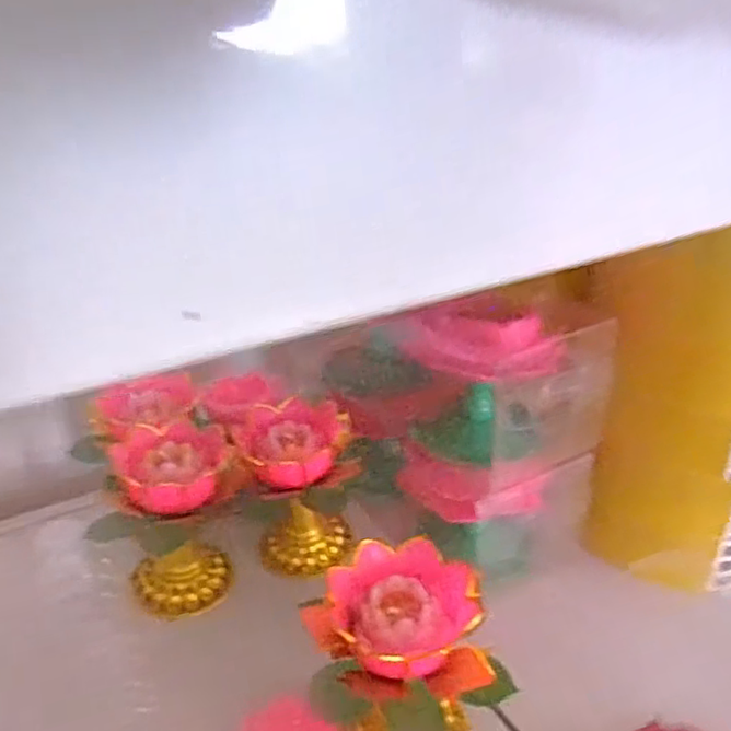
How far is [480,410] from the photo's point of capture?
429 mm

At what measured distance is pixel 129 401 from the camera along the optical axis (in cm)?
47.5

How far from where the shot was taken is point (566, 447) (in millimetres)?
431

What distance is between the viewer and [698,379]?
42.6 centimetres

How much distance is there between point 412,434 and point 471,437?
0.038m

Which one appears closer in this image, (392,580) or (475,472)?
(392,580)

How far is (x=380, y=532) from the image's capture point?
0.500 meters

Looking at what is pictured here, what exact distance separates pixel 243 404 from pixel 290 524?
87mm

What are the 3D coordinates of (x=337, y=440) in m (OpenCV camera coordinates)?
(-0.018, 0.047, 0.444)

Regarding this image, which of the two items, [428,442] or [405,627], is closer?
[405,627]

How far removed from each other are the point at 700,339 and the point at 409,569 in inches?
8.96

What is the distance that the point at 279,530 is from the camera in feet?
1.548

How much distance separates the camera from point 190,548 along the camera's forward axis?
0.459 meters

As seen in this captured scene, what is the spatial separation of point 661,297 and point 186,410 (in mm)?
307

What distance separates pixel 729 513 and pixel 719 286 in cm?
13.5

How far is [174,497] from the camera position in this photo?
0.408 m

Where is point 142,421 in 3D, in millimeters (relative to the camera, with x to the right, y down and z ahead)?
(-139, 35, 440)

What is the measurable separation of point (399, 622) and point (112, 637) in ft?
0.614

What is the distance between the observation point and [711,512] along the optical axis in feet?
1.397

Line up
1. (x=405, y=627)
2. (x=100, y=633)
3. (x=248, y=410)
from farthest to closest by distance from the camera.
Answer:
(x=248, y=410) > (x=100, y=633) > (x=405, y=627)

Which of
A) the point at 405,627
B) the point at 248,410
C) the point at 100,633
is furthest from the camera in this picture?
the point at 248,410

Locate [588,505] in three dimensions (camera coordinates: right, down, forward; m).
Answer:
(0.143, 0.090, 0.454)

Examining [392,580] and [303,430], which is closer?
[392,580]
